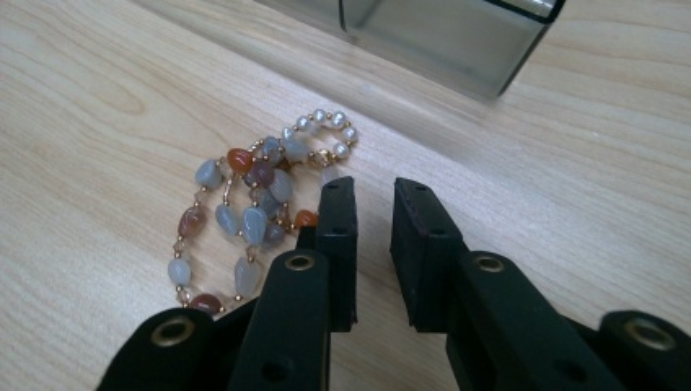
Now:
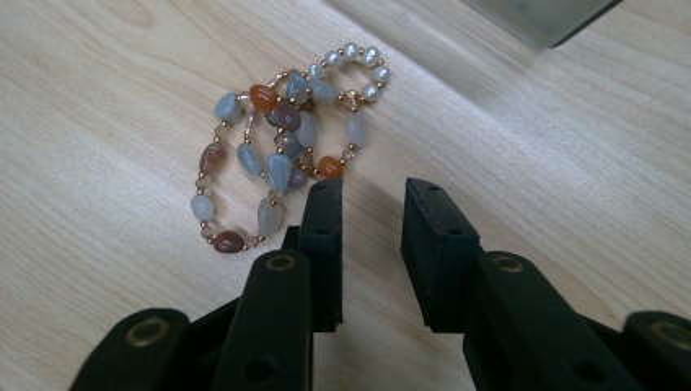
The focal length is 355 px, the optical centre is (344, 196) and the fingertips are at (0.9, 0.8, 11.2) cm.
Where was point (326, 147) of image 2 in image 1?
[302, 204]
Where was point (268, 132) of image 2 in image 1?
[246, 195]
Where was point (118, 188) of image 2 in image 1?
[95, 260]
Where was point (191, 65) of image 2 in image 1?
[176, 142]
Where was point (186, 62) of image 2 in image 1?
[172, 140]
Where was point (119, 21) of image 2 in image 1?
[115, 112]
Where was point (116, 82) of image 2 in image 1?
[106, 162]
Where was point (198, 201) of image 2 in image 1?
[175, 264]
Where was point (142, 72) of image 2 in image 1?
[131, 152]
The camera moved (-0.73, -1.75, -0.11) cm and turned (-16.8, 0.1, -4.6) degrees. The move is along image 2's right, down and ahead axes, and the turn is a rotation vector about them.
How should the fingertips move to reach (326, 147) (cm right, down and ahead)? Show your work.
Same point in image 1: (302, 204)
Lens distortion: small
With the camera's turn undone = (302, 204) rotated by (16.8, -0.1, 4.6) degrees = (304, 94)
Disparity in y = 94 - 147 = -53 px
Pixels from centre = 94 - 196 = -102 px
Depth = (focal length * move down - pixels from centre * move ahead) / disparity = (355 * (-1.75) - (-102) * (-0.11)) / (-53) = (-621.25 - 11.22) / (-53) = -632.47 / (-53) = 11.9 cm
Right of the camera = (x - centre x) * depth / focal length = (326 - 344) * 11.9 / 355 = -0.6 cm
Down from the camera = (y - centre y) * depth / focal length = (147 - 196) * 11.9 / 355 = -1.6 cm
From the fingertips = (right, down, depth) - fingertips = (-0.6, -1.6, 11.9) - (0.9, 0.8, 11.2) = (-1.5, -2.4, 0.7) cm
Between the fingers? no
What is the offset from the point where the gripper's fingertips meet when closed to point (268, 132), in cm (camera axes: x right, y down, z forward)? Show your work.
Same point in image 1: (246, 195)
Lens distortion: small
With the camera's turn undone = (246, 195) rotated by (16.8, -0.1, 4.6) degrees = (245, 79)
Disparity in y = 79 - 132 = -53 px
Pixels from centre = 79 - 196 = -117 px
Depth = (focal length * move down - pixels from centre * move ahead) / disparity = (355 * (-1.75) - (-117) * (-0.11)) / (-53) = (-621.25 - 12.87) / (-53) = -634.12 / (-53) = 12.0 cm
Right of the camera = (x - centre x) * depth / focal length = (268 - 344) * 12.0 / 355 = -2.6 cm
Down from the camera = (y - centre y) * depth / focal length = (132 - 196) * 12.0 / 355 = -2.2 cm
From the fingertips = (right, down, depth) - fingertips = (-2.6, -2.2, 12.0) - (0.9, 0.8, 11.2) = (-3.5, -3.0, 0.8) cm
Between the fingers? no
